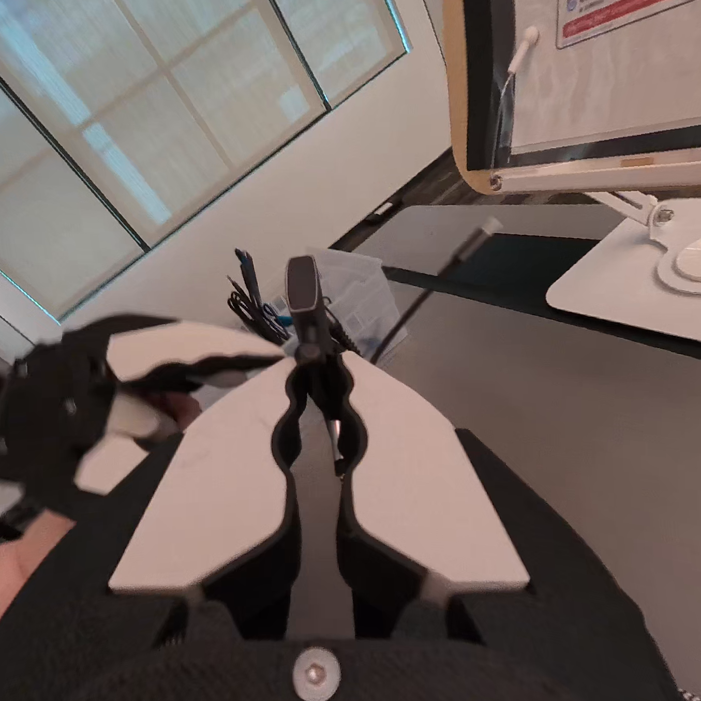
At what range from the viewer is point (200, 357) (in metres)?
0.190

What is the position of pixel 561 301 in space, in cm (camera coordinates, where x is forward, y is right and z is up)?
(41.7, 19.9, 4.3)

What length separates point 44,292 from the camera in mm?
2446

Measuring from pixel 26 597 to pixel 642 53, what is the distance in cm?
35.0

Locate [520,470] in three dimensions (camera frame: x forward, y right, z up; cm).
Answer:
(30.9, 12.3, -9.0)

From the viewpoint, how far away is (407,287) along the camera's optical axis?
0.600 meters

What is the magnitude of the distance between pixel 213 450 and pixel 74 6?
10.359 feet

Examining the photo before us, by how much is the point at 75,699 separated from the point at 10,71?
3.124 metres

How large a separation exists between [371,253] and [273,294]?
7.906ft

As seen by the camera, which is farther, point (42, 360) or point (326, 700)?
point (42, 360)

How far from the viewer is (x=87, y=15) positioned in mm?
2281

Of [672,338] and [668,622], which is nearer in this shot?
[668,622]

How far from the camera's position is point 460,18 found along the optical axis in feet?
1.165

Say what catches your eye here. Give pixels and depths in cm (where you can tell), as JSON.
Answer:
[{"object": "hub", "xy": [302, 290], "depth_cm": 11.8}, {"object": "clear plastic box", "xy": [359, 296]}]

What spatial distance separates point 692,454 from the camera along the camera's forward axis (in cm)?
26.4

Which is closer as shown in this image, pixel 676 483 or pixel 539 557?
pixel 539 557

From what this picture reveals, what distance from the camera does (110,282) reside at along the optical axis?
258.7 cm

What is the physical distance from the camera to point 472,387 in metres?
0.397
